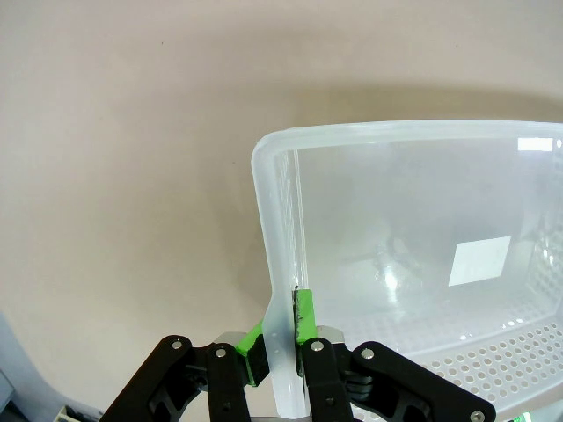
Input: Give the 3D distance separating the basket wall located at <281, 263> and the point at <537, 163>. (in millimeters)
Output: 200
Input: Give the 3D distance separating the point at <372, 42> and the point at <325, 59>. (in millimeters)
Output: 30
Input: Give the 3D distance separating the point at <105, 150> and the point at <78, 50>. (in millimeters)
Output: 79
